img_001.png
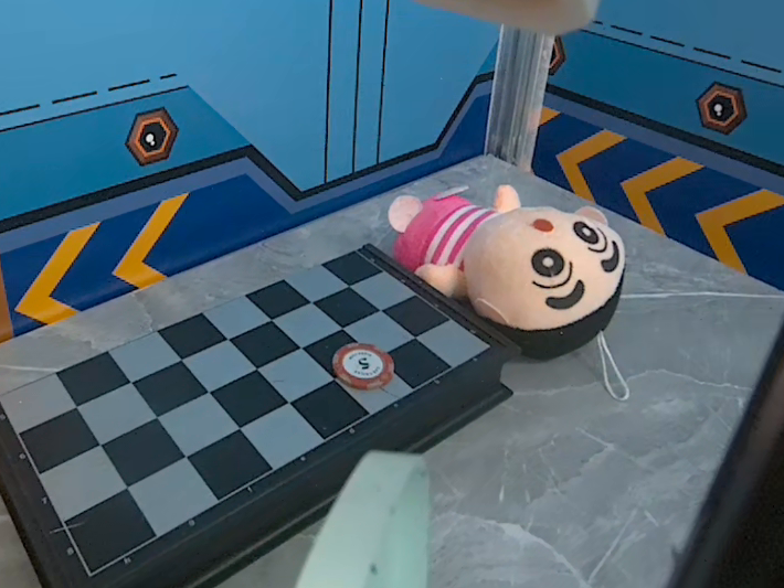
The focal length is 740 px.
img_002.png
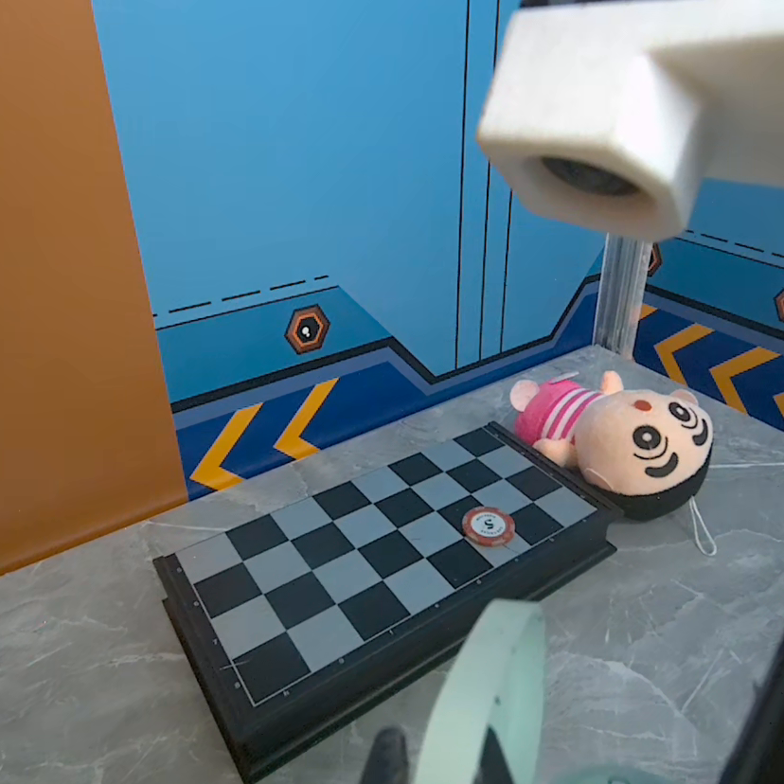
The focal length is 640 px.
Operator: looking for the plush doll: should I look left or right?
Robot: right
